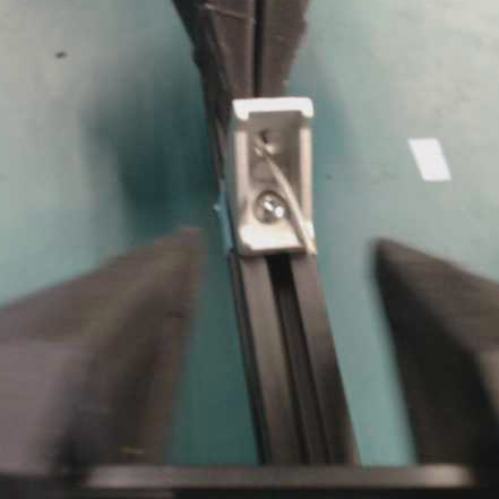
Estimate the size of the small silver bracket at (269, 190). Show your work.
Physical span ≈ 3.7 cm
Edges: (268, 99), (271, 253)
Span in pixels = √((271 − 268)² + (253 − 99)²) = 154 px
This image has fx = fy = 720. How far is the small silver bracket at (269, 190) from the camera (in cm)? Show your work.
Depth = focal length × physical span / span in pixels = 720 × 3.7 / 154 = 17.3 cm
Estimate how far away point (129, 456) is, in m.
0.12
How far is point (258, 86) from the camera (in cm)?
17.9
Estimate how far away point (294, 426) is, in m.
0.16
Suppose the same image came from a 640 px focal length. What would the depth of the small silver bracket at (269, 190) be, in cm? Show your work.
Depth = focal length × physical span / span in pixels = 640 × 3.7 / 154 = 15.4 cm
